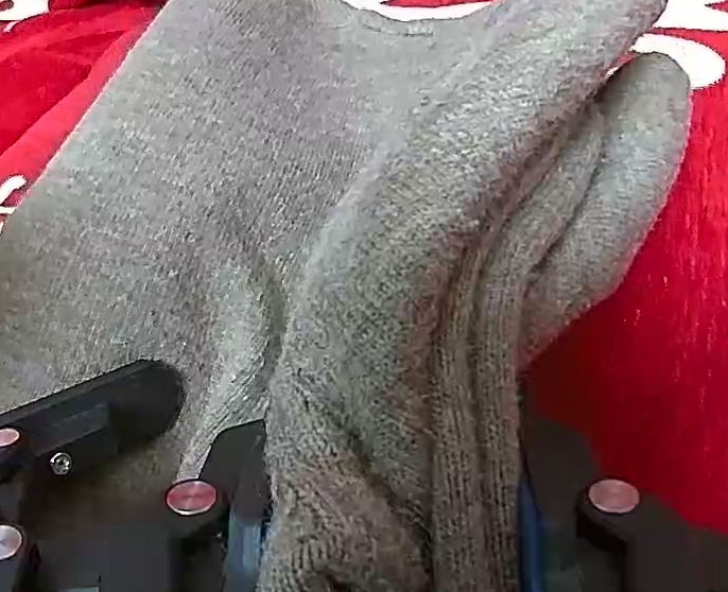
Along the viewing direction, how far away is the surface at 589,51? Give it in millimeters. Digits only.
112
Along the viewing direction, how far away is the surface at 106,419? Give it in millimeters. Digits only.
133
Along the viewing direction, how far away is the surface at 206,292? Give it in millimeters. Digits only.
154
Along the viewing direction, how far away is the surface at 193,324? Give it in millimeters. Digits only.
151
